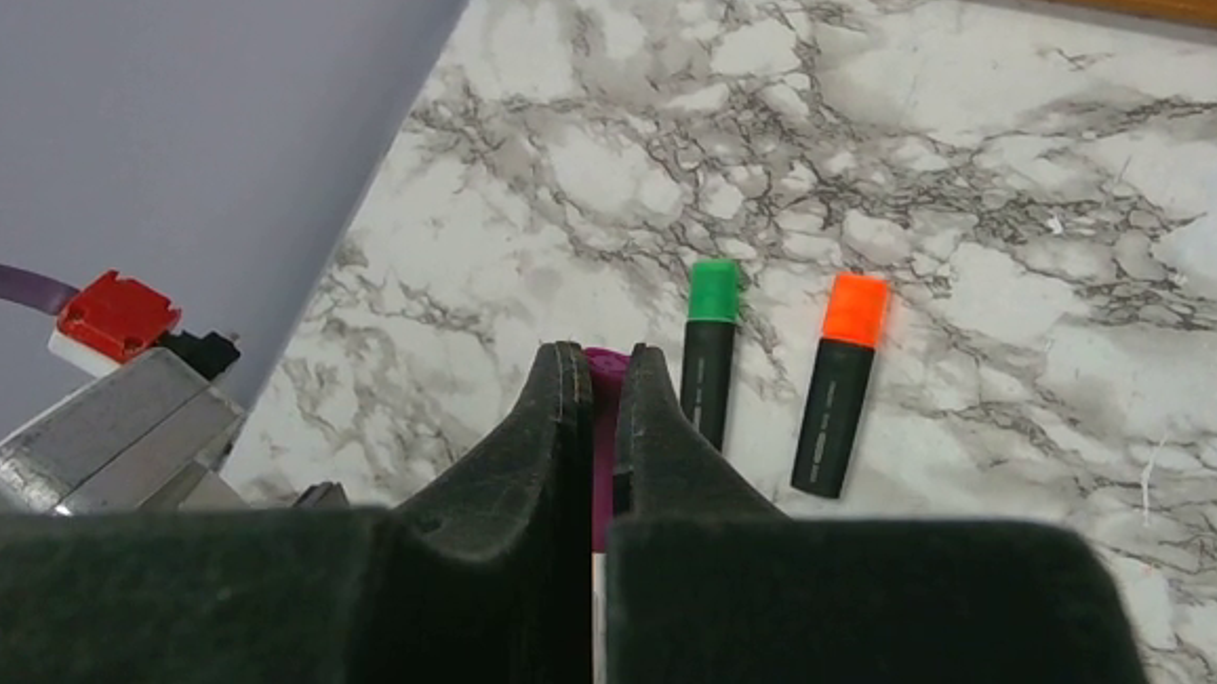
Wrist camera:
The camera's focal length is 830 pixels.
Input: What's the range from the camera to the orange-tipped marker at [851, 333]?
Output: 40 cm
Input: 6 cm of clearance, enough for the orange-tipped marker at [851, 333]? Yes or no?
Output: yes
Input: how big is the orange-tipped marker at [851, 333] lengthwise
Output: 11 cm
